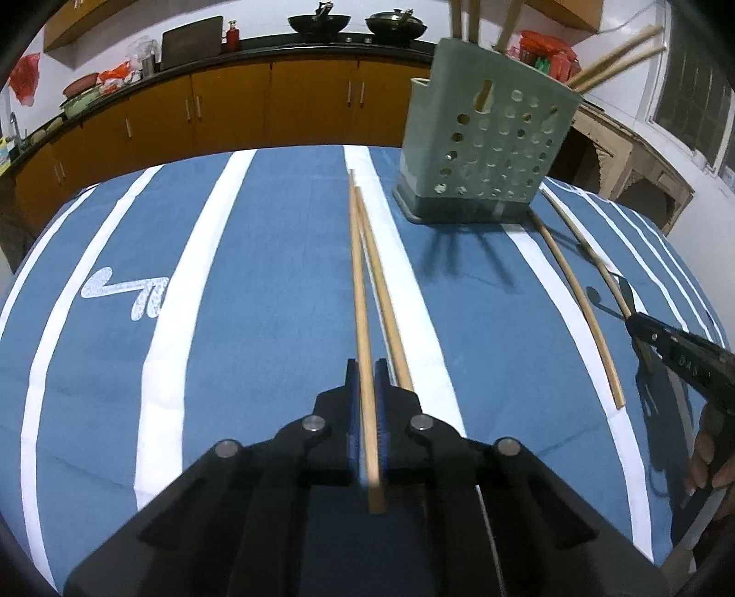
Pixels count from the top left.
Query: Which is nearer to the camera, would you say: the surface at (292,244) or the surface at (309,127)? Tell me briefly.
Result: The surface at (292,244), it seems.
Query: So how far away from us is the surface at (398,277) in this picture? Use meters. Roughly is fine. Tell me briefly.
Result: About 0.18 meters from the camera.
Query: Where along the depth axis is the surface at (568,338), counting from the camera? Use meters. Roughly is fine. Tell me briefly.
Result: Looks like 0.16 meters.
Query: What's the spatial distance between the surface at (309,127) and the surface at (398,277)? Use meters. Roughly is fine. Tell me briefly.
Result: Just about 1.30 meters.
Query: Determine the additional camera distance of the surface at (372,94) over the surface at (296,409). Use meters. Roughly is fine. Answer in a sentence.
Result: The surface at (372,94) is farther by 0.94 meters.
Query: Given 0.088 meters, is the surface at (431,471) nearer the camera than that?
Result: yes
Query: How far off is the surface at (568,338) from the surface at (372,94)? Use meters. Roughly is fine. Tell me briefly.
Result: Somewhere around 1.33 meters.
